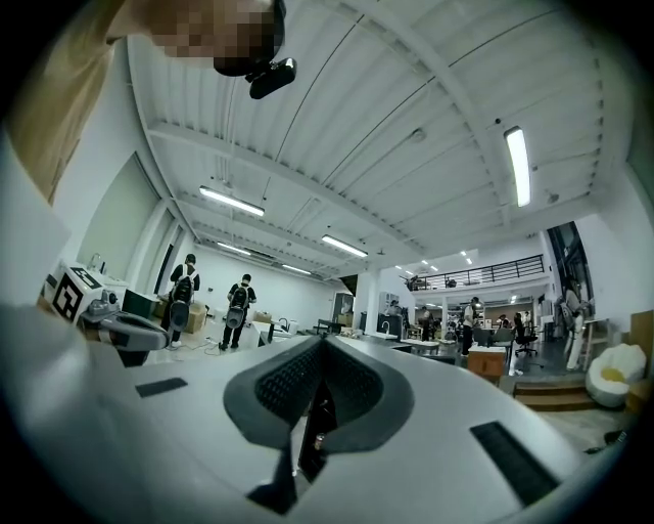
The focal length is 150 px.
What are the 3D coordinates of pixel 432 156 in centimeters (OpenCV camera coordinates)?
(125.4, -127.4, 145.7)

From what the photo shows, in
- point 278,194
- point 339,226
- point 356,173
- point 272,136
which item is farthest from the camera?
point 339,226

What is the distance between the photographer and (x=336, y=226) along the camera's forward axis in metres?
3.335

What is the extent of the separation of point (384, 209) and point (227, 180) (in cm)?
293.0

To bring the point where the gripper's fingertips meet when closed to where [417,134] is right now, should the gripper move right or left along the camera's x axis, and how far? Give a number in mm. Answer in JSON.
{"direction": "right", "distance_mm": 967}

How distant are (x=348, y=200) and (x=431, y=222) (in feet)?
5.453

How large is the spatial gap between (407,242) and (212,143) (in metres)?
4.024

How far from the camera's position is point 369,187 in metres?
2.179

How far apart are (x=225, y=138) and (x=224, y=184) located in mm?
1025

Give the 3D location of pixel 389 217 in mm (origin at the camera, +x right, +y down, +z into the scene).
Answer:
(1126, -808, 2735)

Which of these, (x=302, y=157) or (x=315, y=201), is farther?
(x=315, y=201)

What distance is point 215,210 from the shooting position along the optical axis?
10.478ft

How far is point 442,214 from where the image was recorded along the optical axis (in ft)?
7.640

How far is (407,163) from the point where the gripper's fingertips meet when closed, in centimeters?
225.0

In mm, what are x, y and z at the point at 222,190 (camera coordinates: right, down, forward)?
(-2206, -1418, 2603)

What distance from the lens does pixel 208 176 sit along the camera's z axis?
2.231 meters

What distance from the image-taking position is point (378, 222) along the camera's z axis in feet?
9.298

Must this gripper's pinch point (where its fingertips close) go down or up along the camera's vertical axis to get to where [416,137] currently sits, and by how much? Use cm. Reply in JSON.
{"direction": "up", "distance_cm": 142.4}

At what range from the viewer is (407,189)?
205.8 cm

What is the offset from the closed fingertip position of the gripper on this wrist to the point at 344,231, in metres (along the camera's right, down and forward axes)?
(0.345, -0.707, 3.372)

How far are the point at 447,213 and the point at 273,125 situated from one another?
2980 millimetres

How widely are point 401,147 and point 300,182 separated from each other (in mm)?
1419

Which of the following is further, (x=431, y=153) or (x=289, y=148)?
(x=289, y=148)

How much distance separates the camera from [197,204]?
2902mm

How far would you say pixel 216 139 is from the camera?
148.2 cm

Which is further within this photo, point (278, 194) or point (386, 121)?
point (278, 194)

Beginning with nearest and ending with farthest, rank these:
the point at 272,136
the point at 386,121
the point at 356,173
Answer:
1. the point at 386,121
2. the point at 272,136
3. the point at 356,173
